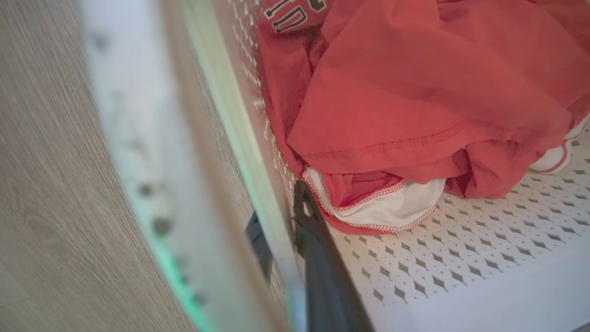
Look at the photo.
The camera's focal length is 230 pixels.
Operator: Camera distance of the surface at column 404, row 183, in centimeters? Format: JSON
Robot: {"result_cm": 15.4}
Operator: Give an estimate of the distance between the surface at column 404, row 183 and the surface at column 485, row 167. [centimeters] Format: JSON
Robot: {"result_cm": 5.3}
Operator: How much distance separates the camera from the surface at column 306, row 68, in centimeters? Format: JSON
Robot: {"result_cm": 14.2}
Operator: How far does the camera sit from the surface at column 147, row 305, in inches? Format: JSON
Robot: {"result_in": 10.4}
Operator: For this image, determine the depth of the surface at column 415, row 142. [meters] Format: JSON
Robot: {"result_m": 0.128}
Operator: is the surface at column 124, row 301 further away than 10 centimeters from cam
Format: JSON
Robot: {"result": true}
